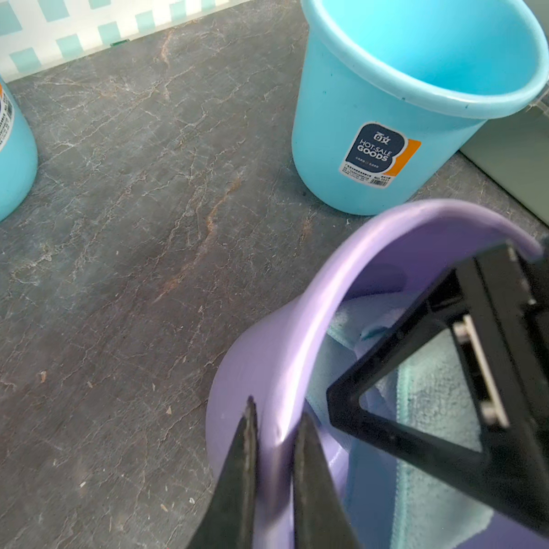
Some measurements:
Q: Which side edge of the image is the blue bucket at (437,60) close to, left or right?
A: Right
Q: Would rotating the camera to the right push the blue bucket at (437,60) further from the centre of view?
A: No
